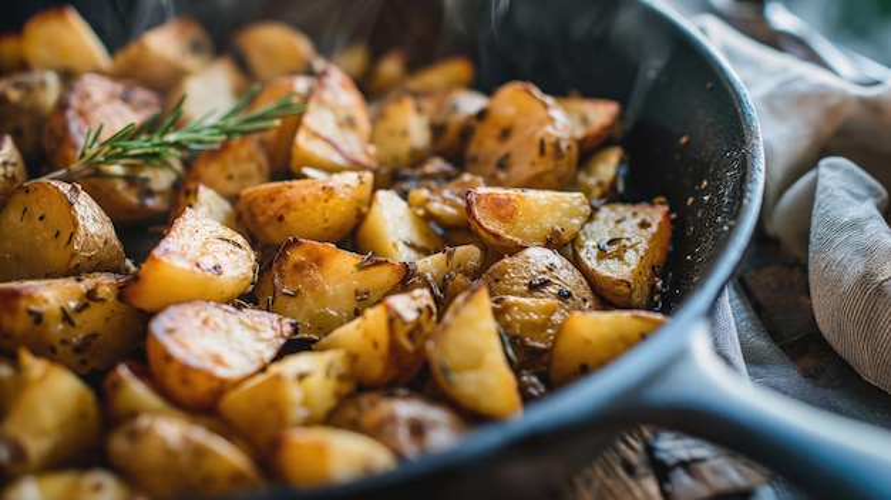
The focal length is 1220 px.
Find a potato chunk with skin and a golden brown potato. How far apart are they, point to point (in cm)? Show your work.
Potato chunk with skin: at (211, 349), depth ≈ 30.3 cm
Golden brown potato: at (325, 284), depth ≈ 33.9 cm
Gap in the image plane ≈ 2.9 cm
Depth gap = 33.9 − 30.3 = 3.6 cm
Straight-line distance = √(gap in the image plane² + depth gap²) = √(2.9² + 3.6²) = 4.6 cm
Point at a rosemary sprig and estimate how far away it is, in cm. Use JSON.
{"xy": [170, 137], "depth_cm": 38.0}
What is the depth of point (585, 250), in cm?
36.0
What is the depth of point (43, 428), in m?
0.281
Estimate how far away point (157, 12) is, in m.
0.477
